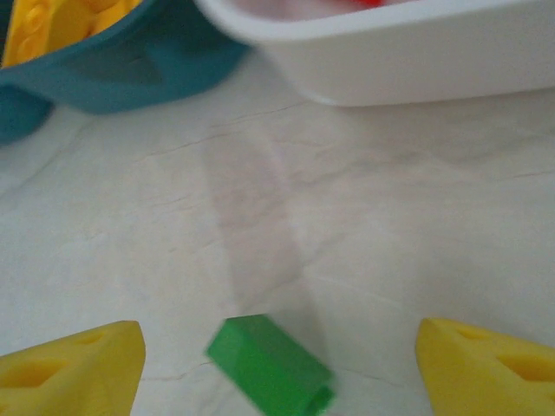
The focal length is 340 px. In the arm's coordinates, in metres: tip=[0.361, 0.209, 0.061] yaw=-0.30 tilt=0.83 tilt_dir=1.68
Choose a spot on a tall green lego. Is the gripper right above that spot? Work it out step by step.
Tall green lego: at (278, 374)
Where the gripper would land: (328, 327)
Error right in the picture ≈ -0.009 m
Error up in the picture ≈ -0.013 m
Picture right, in the arm's axes = (cos(yaw), sin(yaw)) = (cos(-0.30), sin(-0.30)) = (0.955, -0.296)
Picture up, in the arm's axes = (-sin(yaw), cos(yaw)) = (0.296, 0.955)
Move = error right · picture right + error up · picture up = -0.009 · (0.955, -0.296) + (-0.013) · (0.296, 0.955) = (-0.012, -0.010) m
New position = tip + move = (0.361, 0.209) + (-0.012, -0.010) = (0.349, 0.199) m
Distance to move = √((-0.012)² + (-0.010)²) = 0.016 m
Lined up (within 0.02 m)? 0.016 < 0.02, so yes
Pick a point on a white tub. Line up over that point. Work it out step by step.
White tub: at (417, 51)
Where the gripper would land: (328, 327)
Error right in the picture ≈ 0.045 m
Error up in the picture ≈ 0.076 m
Picture right, in the arm's axes = (cos(yaw), sin(yaw)) = (cos(-0.30), sin(-0.30)) = (0.955, -0.296)
Picture up, in the arm's axes = (-sin(yaw), cos(yaw)) = (0.296, 0.955)
Move = error right · picture right + error up · picture up = 0.045 · (0.955, -0.296) + 0.076 · (0.296, 0.955) = (0.065, 0.059) m
New position = tip + move = (0.361, 0.209) + (0.065, 0.059) = (0.426, 0.268) m
Distance to move = √(0.065² + 0.059²) = 0.088 m
Lined up before moving (within 0.02 m)? 0.088 ≥ 0.02, so no
